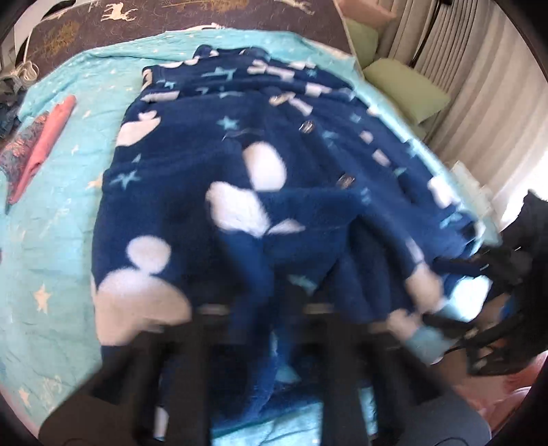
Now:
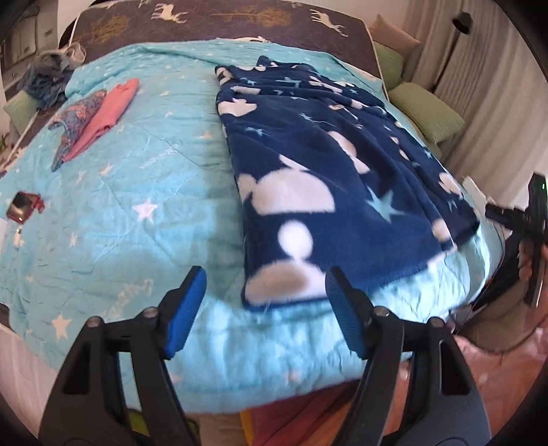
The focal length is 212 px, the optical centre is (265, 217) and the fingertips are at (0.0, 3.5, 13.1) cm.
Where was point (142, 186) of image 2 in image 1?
[37, 266]
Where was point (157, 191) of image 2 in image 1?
[46, 275]
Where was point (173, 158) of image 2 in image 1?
[63, 222]
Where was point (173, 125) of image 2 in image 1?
[75, 166]
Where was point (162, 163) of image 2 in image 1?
[54, 231]
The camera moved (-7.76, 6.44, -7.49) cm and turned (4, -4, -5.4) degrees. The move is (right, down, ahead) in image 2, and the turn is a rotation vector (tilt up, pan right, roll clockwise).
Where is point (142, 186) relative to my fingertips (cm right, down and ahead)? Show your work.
Same point in image 1: (37, 266)
Lens distortion: too large to triangulate
Estimated depth: about 19.0 cm
Right of the camera: about -12.6 cm
Down from the camera: about -3.2 cm
Offset = (right, down, depth) - fingertips = (-12.6, -3.2, 19.0) - (0.0, 3.5, 13.1) = (-12.6, -6.7, 5.9) cm
Between the fingers? no
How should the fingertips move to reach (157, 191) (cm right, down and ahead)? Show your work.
Same point in image 1: (46, 275)
Lens distortion: too large to triangulate
Estimated depth: about 18.6 cm
Right of the camera: about -10.6 cm
Down from the camera: about -2.5 cm
Offset = (right, down, depth) - fingertips = (-10.6, -2.5, 18.6) - (0.0, 3.5, 13.1) = (-10.6, -6.0, 5.5) cm
Between the fingers? no
